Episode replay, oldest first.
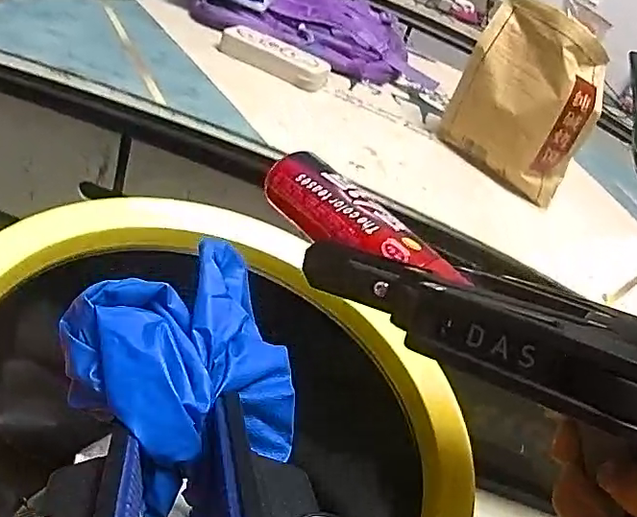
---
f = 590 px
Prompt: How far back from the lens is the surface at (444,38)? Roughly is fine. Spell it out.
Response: One hundred sixty-five centimetres

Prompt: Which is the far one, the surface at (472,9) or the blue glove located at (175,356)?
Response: The surface at (472,9)

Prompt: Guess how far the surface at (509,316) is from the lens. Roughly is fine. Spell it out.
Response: Fifteen centimetres

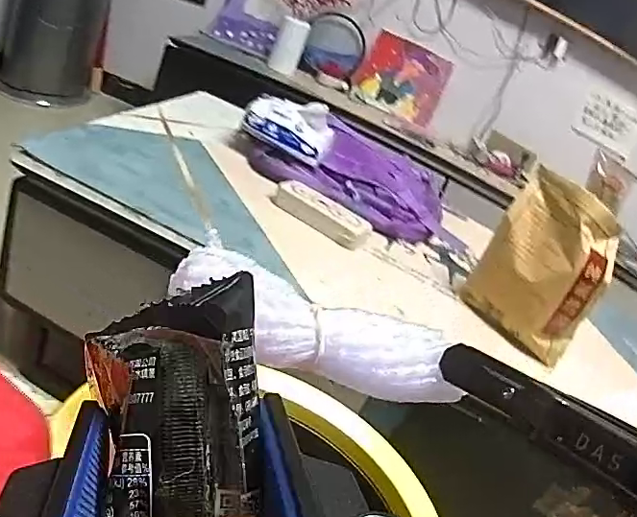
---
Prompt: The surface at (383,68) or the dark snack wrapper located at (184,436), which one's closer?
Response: The dark snack wrapper located at (184,436)

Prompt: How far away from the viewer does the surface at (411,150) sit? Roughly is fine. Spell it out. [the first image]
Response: Seventy-seven centimetres

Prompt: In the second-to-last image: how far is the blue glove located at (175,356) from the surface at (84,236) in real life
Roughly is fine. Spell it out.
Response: Twenty-one centimetres

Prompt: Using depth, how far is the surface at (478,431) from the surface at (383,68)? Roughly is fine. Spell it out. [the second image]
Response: One hundred sixty-three centimetres

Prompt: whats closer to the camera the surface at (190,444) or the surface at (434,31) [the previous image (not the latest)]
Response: The surface at (190,444)

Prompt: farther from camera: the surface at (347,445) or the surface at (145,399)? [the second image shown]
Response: The surface at (347,445)

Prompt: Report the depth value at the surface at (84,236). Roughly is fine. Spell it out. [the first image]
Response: Thirty centimetres

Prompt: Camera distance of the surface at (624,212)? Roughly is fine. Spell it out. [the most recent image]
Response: Two hundred four centimetres

